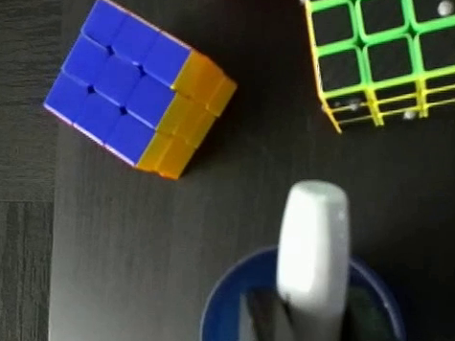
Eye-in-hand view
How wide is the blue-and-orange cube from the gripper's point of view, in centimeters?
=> 7.9
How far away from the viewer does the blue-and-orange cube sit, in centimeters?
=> 32.1
